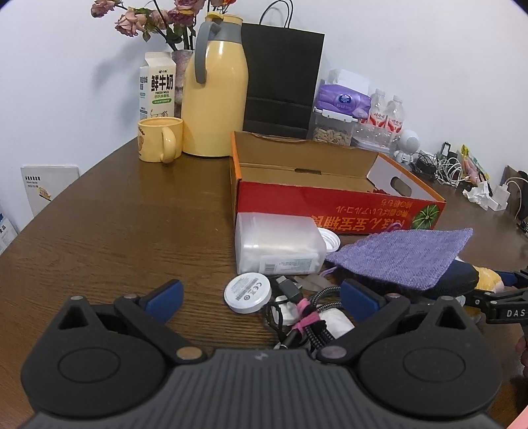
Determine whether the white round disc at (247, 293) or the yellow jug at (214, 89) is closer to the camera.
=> The white round disc, by the look of it.
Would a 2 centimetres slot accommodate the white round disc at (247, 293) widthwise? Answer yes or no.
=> no
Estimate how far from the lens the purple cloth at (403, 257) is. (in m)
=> 0.198 metres from the camera.
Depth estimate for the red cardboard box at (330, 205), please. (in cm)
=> That's 27.8 centimetres.
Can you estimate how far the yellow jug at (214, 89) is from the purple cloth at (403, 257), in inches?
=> It's about 16.8 inches.
